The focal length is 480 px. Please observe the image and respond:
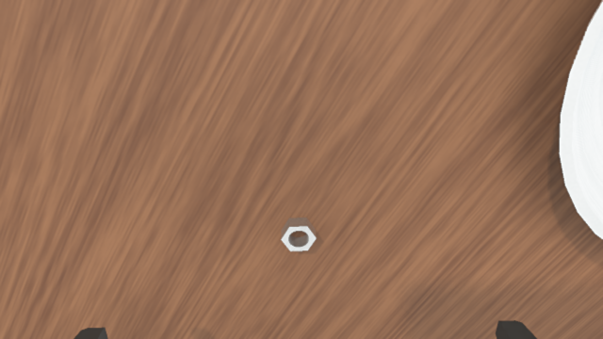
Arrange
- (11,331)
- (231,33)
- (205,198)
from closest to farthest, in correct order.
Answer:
1. (231,33)
2. (205,198)
3. (11,331)

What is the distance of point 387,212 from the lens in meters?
0.154

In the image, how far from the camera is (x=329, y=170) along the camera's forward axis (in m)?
0.145

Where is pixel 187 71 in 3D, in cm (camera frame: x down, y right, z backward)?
(-2.6, -3.1, -12.8)

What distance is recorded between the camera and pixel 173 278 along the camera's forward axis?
16.3 cm

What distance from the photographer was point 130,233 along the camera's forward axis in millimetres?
153

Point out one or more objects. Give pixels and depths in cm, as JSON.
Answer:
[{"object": "nut", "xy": [298, 241], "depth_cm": 15.5}]

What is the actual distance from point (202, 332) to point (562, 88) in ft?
0.476

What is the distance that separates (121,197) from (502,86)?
11.7cm

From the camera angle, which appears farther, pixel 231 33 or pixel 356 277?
pixel 356 277

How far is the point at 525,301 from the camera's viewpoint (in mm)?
176

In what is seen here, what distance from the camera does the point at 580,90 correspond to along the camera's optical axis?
11.8 centimetres

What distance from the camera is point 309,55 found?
12.7 cm

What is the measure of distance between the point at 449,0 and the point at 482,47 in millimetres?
16

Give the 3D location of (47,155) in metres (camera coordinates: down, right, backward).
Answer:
(-0.004, -0.074, -0.138)

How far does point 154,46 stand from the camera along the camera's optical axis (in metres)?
0.124

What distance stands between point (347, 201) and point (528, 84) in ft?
0.203

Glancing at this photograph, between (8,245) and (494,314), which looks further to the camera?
(494,314)
